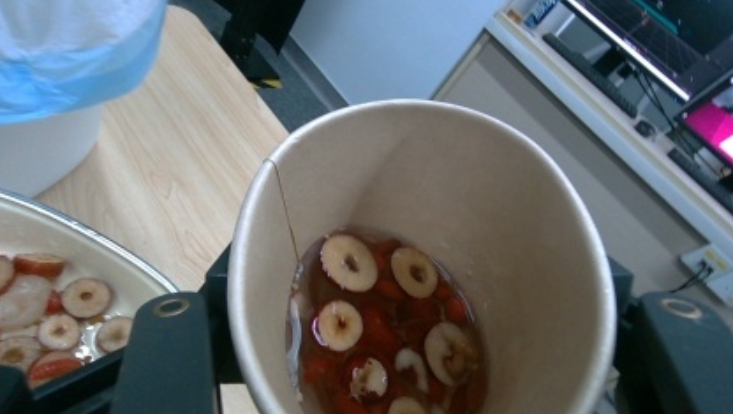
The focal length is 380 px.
Input: what is distance of pixel (22, 182) to the camera
(in inches) Digits only.
Output: 10.4
Input: Give the depth of pixel (624, 36) relative to the camera. (in inches) Digits only.
Output: 55.3
Input: What's the distance between pixel (707, 228) and pixel (78, 400) in inches? Digits only.
Output: 53.7
Input: depth from camera for pixel (707, 228)
(in inches) Digits only.
Output: 40.3
Input: Which is farther from the spot the photo was taken from, pixel (78, 400) or pixel (356, 76)?
Output: pixel (356, 76)
Input: Distance of pixel (344, 92) from the lens in inches? Digits only.
Output: 68.0
